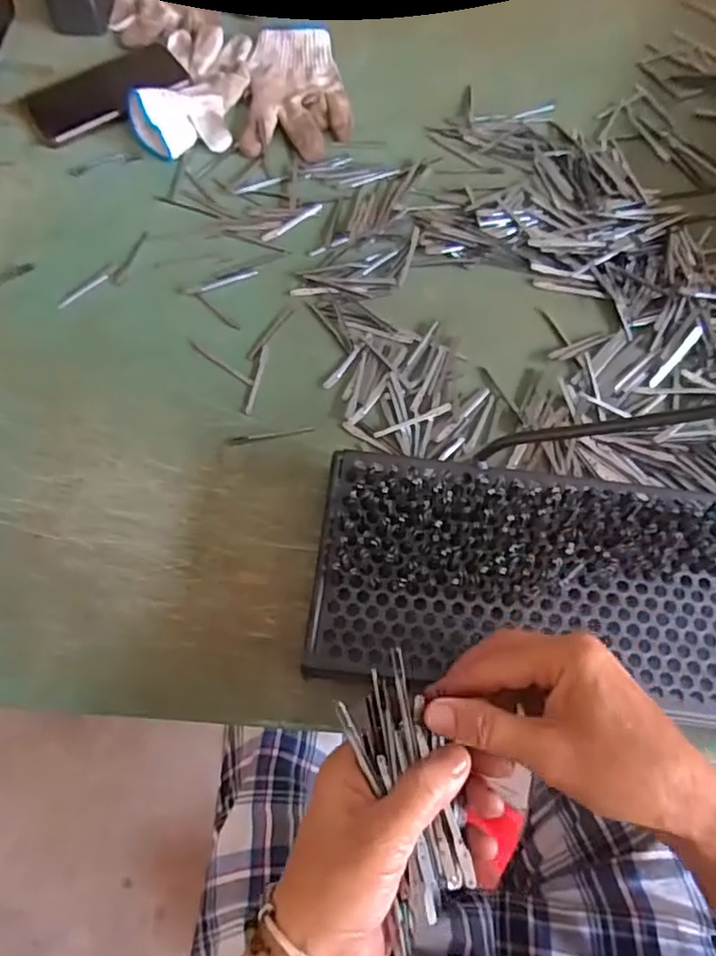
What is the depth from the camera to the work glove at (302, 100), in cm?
64.8
